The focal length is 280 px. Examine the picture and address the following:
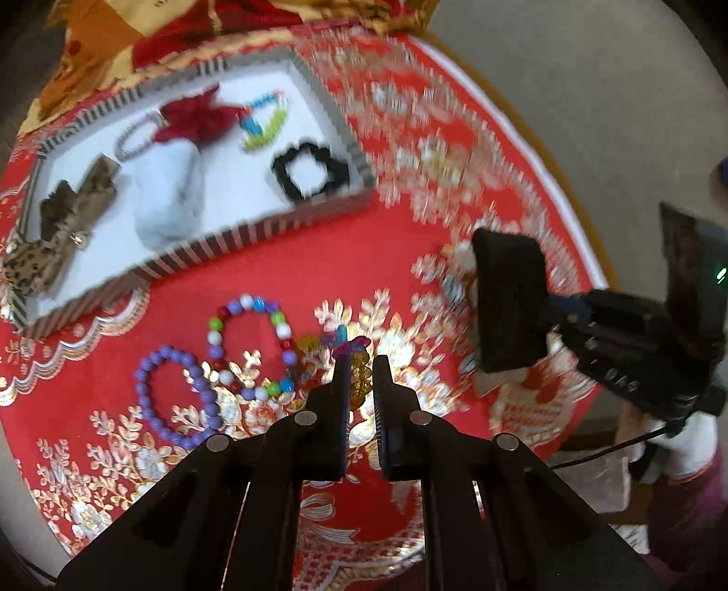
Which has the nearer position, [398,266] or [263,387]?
[263,387]

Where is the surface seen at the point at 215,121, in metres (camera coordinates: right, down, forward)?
(-0.130, -0.154, 0.190)

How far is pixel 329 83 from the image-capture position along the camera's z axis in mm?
268

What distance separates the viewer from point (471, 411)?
209 millimetres

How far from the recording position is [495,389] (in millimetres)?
220

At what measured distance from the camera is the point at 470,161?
28.5 cm

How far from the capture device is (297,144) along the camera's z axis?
0.718 feet

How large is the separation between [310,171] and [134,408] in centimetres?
23.6

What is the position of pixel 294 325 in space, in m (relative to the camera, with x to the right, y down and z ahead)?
(-0.048, 0.021, 0.191)

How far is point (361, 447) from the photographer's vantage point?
0.592ft

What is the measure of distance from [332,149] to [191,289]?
6.59 inches

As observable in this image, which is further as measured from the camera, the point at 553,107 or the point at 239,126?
the point at 553,107

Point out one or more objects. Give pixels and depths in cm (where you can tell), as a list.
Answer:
- multicoloured bead bracelet [252,346]
- red fabric scrunchie [197,116]: 18.1 cm
- striped shallow cardboard tray [252,234]: 17.9 cm
- small gold-and-pink trinket [358,365]
- black scrunchie [310,169]: 22.3 cm
- purple round-bead bracelet [174,397]

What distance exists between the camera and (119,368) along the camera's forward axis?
5.71 inches

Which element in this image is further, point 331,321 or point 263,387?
point 331,321

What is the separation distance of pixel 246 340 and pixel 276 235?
80 millimetres

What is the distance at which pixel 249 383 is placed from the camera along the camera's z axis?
17.2 cm

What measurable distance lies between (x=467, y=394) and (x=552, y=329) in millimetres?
91
